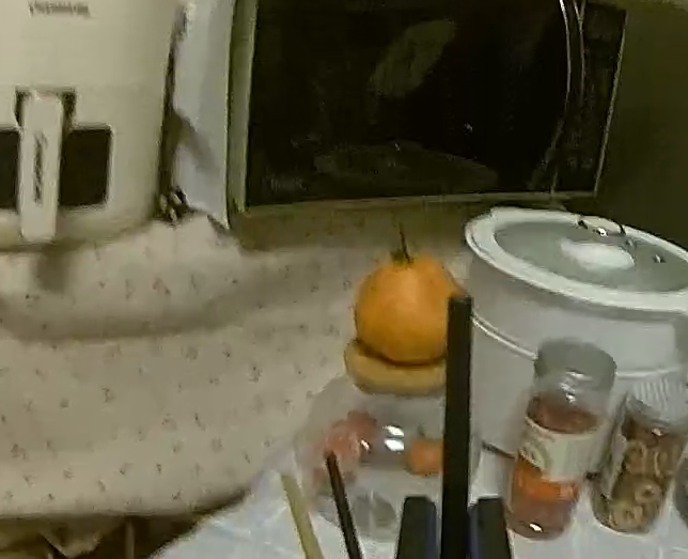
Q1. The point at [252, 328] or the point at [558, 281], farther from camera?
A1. The point at [252, 328] is deeper.

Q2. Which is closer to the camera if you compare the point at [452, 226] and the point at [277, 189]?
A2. Closer: the point at [277, 189]

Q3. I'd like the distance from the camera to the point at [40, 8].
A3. 476 millimetres from the camera.

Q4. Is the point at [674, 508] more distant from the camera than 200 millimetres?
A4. yes

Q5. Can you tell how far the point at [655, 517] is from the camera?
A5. Around 459 millimetres.

